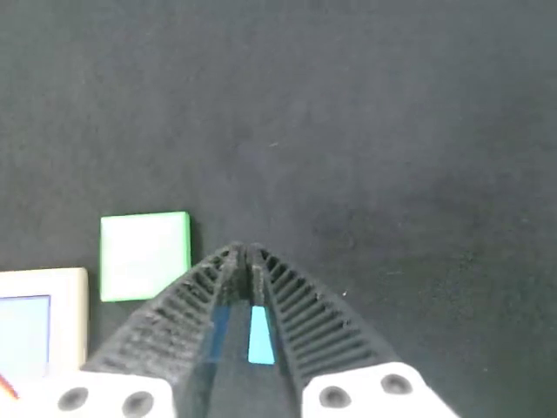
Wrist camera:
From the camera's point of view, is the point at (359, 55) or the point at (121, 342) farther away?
the point at (359, 55)
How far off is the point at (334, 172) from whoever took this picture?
7.1 inches
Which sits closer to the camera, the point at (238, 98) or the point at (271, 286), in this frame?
the point at (271, 286)
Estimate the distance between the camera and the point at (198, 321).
3.6 inches
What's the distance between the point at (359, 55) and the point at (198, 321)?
5.9 inches
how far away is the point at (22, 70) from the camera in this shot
7.3 inches
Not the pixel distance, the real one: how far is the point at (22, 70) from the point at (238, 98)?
4.0 inches
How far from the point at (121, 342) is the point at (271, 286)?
1.6 inches
